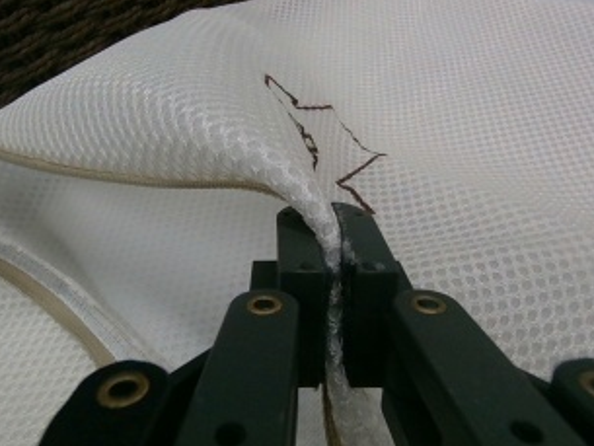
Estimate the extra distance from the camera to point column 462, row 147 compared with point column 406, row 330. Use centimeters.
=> roughly 13.0 cm
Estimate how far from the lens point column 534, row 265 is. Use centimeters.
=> roughly 12.6 cm
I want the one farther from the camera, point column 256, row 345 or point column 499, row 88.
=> point column 499, row 88
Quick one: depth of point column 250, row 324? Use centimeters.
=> roughly 6.8 cm
